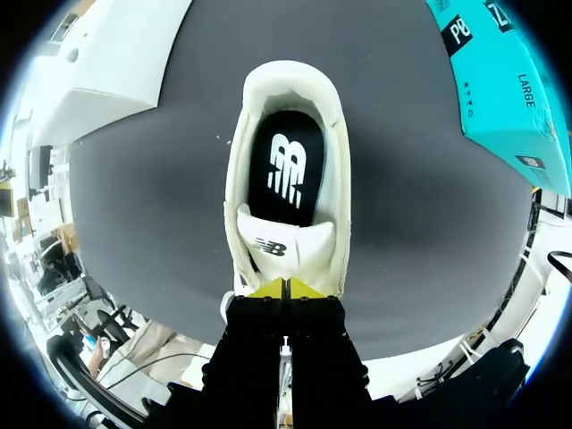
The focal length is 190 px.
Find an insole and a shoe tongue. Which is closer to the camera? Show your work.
Insole: pixel (287, 158), depth ~ 14.9 cm
Shoe tongue: pixel (287, 250), depth ~ 9.6 cm
Comparison: 9.6 < 14.9
Answer: shoe tongue
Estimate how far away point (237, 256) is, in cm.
10.9
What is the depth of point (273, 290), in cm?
8.6
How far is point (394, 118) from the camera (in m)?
0.165
